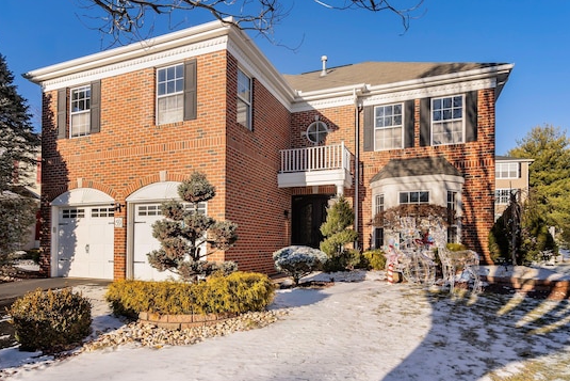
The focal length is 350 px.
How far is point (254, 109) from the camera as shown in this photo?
10763 millimetres

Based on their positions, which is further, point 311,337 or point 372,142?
point 372,142

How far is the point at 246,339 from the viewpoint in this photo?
15.6ft

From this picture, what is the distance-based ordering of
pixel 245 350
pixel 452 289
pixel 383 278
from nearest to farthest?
1. pixel 245 350
2. pixel 452 289
3. pixel 383 278

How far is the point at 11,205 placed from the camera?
34.1 feet

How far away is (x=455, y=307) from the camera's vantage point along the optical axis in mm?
6696

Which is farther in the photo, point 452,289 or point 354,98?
point 354,98

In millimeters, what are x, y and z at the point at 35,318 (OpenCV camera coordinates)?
(-3245, 1663, 4383)

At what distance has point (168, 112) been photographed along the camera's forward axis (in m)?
9.97

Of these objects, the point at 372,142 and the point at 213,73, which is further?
the point at 372,142

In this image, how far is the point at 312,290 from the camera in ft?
27.0

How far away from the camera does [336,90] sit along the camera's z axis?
13013mm

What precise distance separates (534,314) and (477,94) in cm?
781

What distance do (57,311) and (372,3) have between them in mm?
5403

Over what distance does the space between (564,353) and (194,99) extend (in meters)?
8.91

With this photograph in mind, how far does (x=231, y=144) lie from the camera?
30.4 ft

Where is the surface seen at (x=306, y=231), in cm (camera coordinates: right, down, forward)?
(82, 159, 1380)

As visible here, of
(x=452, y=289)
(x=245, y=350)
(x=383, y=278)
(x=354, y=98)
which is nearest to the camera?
(x=245, y=350)

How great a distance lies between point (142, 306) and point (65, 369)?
1.62 metres

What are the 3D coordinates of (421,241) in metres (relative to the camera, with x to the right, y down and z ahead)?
(3.31, 1.25, 8.74)

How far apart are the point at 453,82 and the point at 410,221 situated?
5426mm

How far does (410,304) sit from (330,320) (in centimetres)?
203

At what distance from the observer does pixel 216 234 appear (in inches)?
249
